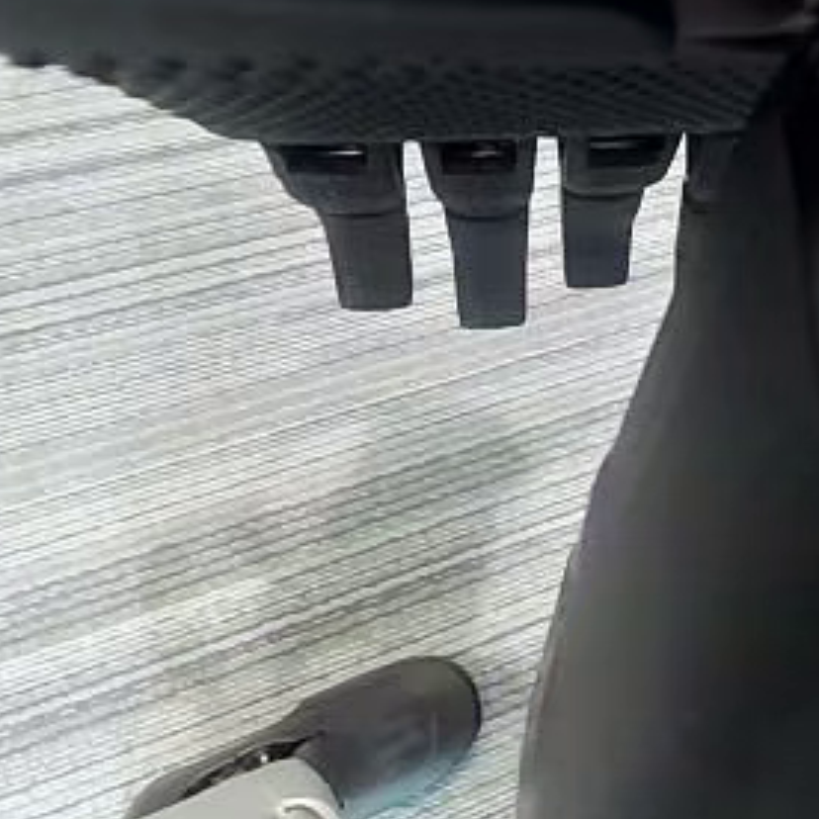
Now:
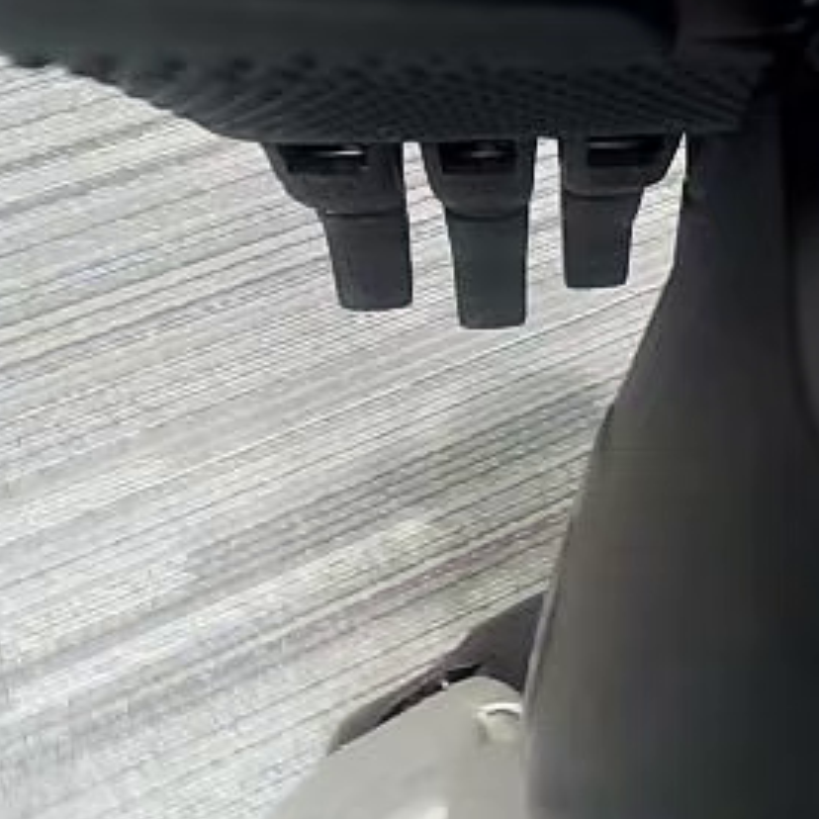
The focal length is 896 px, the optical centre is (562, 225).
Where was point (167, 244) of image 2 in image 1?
[24, 263]
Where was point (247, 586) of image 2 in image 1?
[63, 638]
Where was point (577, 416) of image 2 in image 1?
[444, 481]
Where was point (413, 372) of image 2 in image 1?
[277, 421]
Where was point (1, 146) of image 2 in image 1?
out of view
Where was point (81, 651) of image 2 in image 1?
out of view
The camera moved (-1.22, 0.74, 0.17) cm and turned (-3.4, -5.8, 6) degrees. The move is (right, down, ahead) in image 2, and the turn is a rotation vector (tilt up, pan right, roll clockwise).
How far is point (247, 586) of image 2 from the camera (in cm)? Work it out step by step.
Match in image 1: (63, 638)
Lens distortion: small
With the camera's turn undone = (63, 638) rotated by (3.4, 5.8, -6) degrees = (226, 599)
Parallax in x = 226 - 247 = -21 px
Pixels from centre = 226 - 562 = -336 px
Depth = (focal length × move right - pixels from centre × move ahead) / parallax = (896 × (-1.22) - (-336) × 0.17) / (-21) = (-1093.12 - (-57.12)) / (-21) = -1036 / (-21) = 49.3 cm
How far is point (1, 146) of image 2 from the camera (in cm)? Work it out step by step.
Match in image 1: out of view, so can't triangulate
Depth ≈ 54.0 cm
